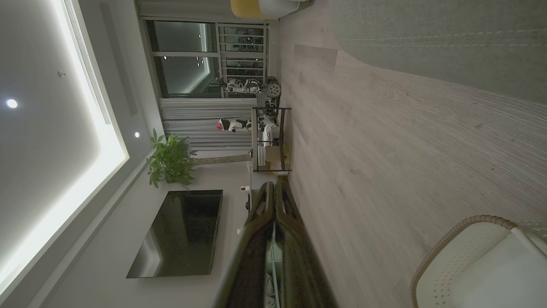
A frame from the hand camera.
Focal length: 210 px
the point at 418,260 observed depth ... 0.6 metres.
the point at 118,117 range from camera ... 3.3 metres.
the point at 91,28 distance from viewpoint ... 2.8 metres.
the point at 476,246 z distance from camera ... 0.4 metres.
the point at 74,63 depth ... 2.6 metres.
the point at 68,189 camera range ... 2.5 metres.
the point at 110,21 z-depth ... 3.1 metres.
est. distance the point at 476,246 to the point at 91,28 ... 4.1 metres.
